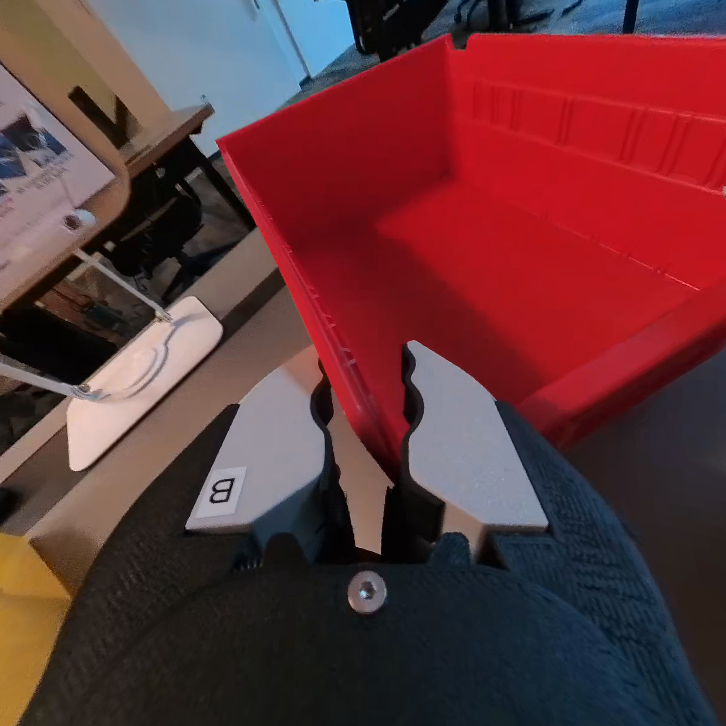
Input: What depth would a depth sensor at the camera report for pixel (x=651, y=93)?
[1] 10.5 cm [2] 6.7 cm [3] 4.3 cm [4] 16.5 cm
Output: 4
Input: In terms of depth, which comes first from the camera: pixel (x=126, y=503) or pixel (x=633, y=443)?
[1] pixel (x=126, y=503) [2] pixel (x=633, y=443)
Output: 2
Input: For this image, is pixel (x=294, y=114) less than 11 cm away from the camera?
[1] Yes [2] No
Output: 2
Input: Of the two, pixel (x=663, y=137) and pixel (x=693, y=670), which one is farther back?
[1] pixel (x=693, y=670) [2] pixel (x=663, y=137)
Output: 2
